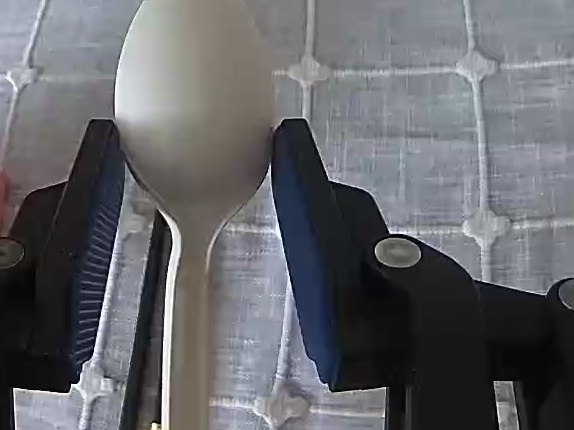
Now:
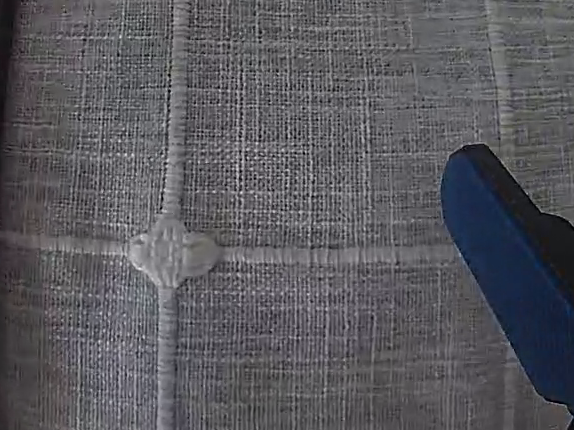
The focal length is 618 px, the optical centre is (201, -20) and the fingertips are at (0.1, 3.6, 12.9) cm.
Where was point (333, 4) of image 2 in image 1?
[388, 101]
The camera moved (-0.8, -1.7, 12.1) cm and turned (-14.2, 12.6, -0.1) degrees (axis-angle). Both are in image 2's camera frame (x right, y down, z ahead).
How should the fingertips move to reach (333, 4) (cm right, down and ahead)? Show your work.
Match in image 1: (388, 101)
Lens distortion: too large to triangulate
Estimated depth ≈ 13.4 cm
Right of the camera = (x - centre x) · depth / focal length = (333 - 201) · 13.4 / 618 = 2.9 cm
Down from the camera = (y - centre y) · depth / focal length = (4 - (-20)) · 13.4 / 618 = 0.5 cm
Offset = (right, down, depth) - fingertips = (2.9, 0.5, 13.4) - (0.1, 3.6, 12.9) = (2.8, -3.1, 0.5) cm
Between the fingers? no
